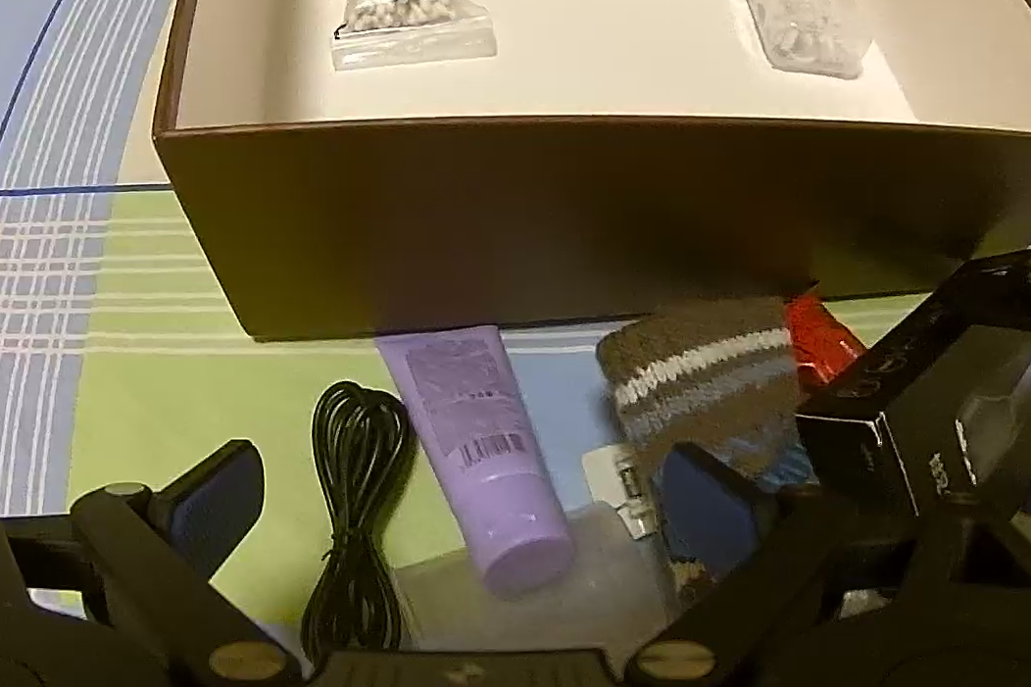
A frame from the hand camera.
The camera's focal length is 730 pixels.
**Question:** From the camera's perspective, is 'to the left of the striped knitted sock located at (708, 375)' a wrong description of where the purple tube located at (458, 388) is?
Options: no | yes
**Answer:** no

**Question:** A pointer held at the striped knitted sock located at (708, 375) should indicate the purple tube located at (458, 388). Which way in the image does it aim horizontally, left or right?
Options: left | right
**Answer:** left

